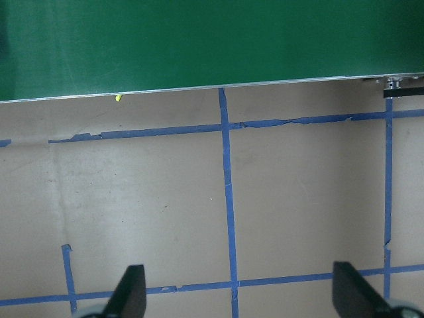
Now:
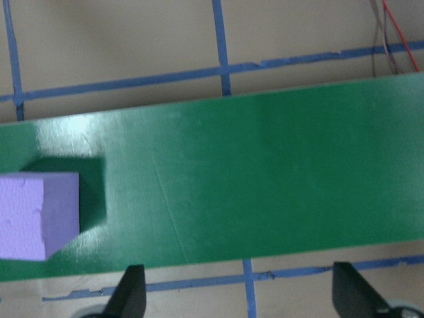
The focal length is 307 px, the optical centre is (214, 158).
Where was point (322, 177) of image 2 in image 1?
[287, 19]
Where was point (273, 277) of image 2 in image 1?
[245, 127]
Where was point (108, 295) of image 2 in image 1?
[107, 139]
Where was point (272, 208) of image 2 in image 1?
[247, 43]
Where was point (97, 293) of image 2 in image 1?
[97, 136]
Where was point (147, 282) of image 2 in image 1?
[140, 128]
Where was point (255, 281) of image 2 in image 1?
[230, 130]
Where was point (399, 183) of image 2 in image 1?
[346, 28]
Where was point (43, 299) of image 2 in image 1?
[49, 141]
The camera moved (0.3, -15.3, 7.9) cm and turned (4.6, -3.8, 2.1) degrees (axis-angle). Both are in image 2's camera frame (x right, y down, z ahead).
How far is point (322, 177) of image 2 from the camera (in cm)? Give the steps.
In image 1: (287, 19)
Lens distortion: small
With the camera's turn undone = (287, 19) rotated by (-4.6, 3.8, -2.1) degrees = (301, 43)
Shift in y = 43 - 177 = -134 px
Pixels from centre = 43 - 158 = -115 px
Depth = (focal length * move down - pixels from centre * move ahead) / shift = (307 * (-15.3) - (-115) * 7.9) / (-134) = (-4697.1 - (-908.5)) / (-134) = -3788.6 / (-134) = 28.3 cm
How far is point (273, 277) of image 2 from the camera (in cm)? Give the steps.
In image 1: (245, 127)
Lens distortion: small
With the camera's turn undone = (245, 127) rotated by (-4.6, 3.8, -2.1) degrees = (265, 150)
Shift in y = 150 - 277 = -127 px
Pixels from centre = 150 - 158 = -8 px
Depth = (focal length * move down - pixels from centre * move ahead) / shift = (307 * (-15.3) - (-8) * 7.9) / (-127) = (-4697.1 - (-63.2)) / (-127) = -4633.9 / (-127) = 36.5 cm
